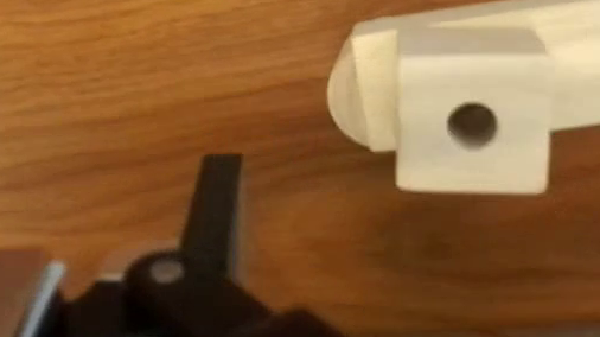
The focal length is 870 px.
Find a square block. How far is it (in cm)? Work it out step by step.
Pixel: (472, 71)
Opposite edges: (474, 191), (476, 29)
Apparent span = √((476 − 474)² + (191 − 29)²) = 162 px
True span ≈ 3.8 cm
Depth = focal length × true span ÷ apparent span = 870 × 3.8 ÷ 162 = 20.4 cm
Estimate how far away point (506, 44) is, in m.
0.19
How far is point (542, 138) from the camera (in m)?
0.20
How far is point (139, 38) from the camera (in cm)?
25.1
